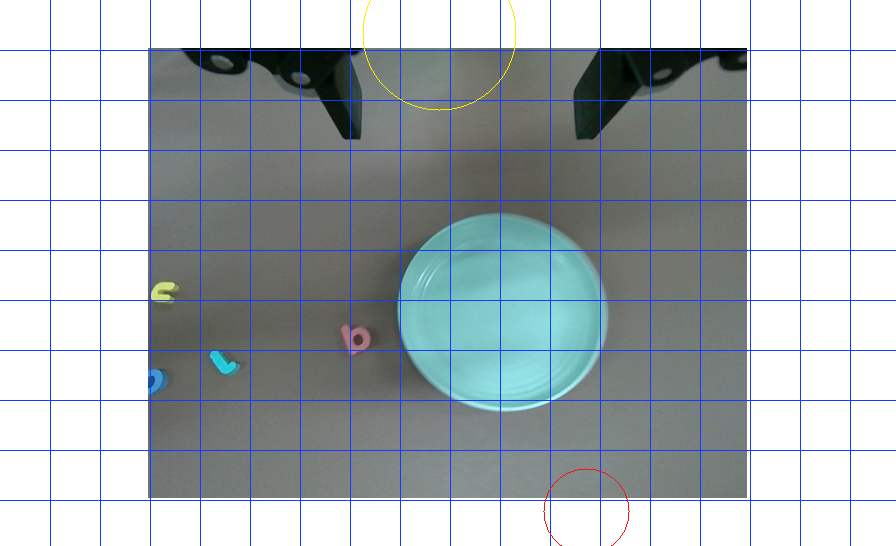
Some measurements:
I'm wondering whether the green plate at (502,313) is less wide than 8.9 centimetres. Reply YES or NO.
NO
